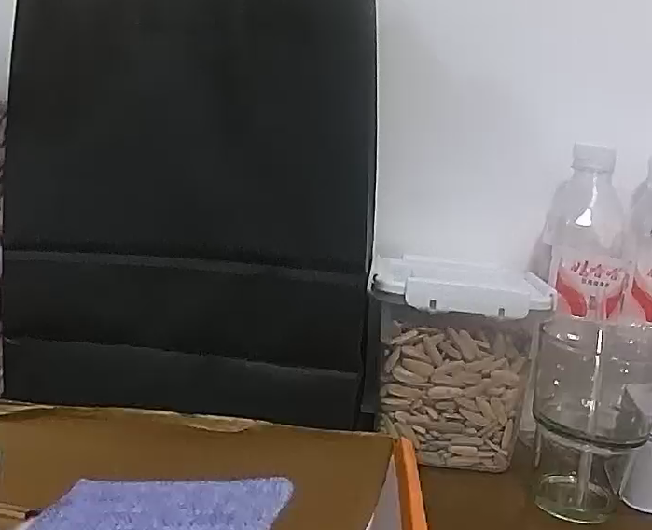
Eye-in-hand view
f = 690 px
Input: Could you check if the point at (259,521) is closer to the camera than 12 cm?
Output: No.
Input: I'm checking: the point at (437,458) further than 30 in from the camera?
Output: No.
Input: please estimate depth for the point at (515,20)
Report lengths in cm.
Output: Close to 50.3 cm.
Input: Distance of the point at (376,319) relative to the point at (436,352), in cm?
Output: approx 4.4 cm
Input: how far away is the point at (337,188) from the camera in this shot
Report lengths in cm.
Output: I'd estimate 41.8 cm.
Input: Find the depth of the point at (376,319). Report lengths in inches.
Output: Roughly 17.5 in.
